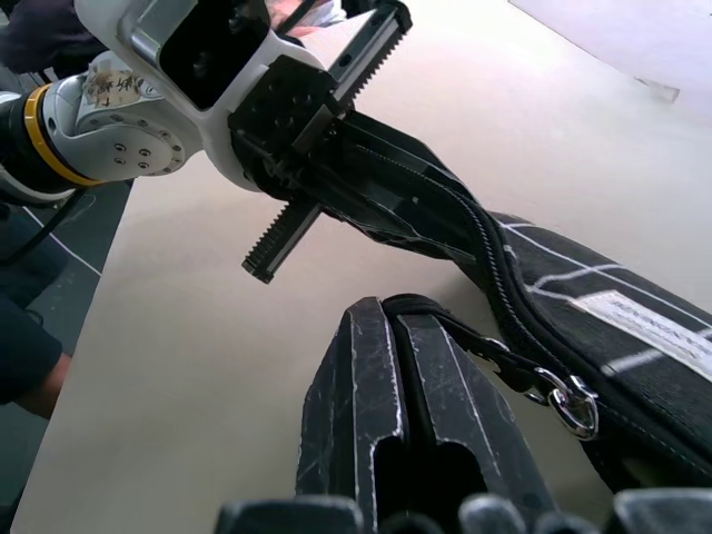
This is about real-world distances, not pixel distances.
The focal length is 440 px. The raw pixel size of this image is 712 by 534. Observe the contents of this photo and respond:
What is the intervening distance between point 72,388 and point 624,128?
1.172ft

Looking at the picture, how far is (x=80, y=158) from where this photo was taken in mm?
229

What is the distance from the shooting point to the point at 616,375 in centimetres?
8.4

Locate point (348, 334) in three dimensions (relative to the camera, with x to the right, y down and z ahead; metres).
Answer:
(0.000, 0.012, 0.075)

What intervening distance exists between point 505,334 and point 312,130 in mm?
91

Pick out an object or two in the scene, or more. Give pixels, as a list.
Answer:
- pull cord [473, 339]

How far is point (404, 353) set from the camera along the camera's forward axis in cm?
7.3

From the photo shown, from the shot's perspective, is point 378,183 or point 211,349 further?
point 211,349

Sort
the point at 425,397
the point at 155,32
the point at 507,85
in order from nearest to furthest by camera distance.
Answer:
the point at 425,397
the point at 155,32
the point at 507,85

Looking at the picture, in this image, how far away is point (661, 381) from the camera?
83 mm

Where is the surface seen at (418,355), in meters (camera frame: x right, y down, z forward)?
(0.011, 0.014, 0.071)

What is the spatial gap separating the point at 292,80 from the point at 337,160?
3.0cm

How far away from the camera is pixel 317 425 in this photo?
0.203ft

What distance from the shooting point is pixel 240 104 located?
150mm

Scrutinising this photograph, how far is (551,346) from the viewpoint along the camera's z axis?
0.306 ft

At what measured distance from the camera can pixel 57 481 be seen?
0.208 m

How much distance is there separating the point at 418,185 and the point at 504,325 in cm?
5.7

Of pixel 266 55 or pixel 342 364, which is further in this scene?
pixel 266 55
